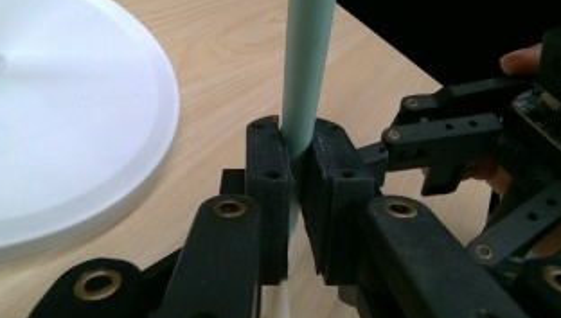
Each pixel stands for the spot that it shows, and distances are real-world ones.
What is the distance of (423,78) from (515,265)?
358mm

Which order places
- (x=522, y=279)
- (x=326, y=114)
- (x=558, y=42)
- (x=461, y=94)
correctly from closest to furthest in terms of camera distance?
1. (x=522, y=279)
2. (x=558, y=42)
3. (x=461, y=94)
4. (x=326, y=114)

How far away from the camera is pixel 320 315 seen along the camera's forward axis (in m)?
0.206

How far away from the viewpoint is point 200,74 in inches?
11.01

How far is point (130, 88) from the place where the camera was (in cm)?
22.5

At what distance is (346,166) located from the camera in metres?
0.086

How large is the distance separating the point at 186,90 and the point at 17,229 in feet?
0.456

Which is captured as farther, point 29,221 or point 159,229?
point 159,229

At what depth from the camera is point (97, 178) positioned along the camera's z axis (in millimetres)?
182

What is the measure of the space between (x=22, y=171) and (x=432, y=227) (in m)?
0.171

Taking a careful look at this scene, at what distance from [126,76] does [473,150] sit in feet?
0.632

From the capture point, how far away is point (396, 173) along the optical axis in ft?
1.026

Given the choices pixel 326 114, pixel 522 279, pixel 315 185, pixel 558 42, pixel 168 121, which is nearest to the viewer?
pixel 522 279

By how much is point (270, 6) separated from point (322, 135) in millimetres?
333

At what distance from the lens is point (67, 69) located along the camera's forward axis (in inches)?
8.39

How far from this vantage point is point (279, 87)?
314 mm

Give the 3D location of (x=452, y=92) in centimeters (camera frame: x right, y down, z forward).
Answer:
(7.9, -3.1, 18.1)

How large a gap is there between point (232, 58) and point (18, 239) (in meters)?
0.206

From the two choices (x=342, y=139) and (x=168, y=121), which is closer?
(x=342, y=139)

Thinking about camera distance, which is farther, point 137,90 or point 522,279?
point 137,90

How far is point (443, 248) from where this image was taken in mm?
64

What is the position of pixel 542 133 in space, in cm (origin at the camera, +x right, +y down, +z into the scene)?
(10.5, -1.0, 15.9)

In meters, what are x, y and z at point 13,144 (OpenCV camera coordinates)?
(-0.122, -0.007, 0.173)
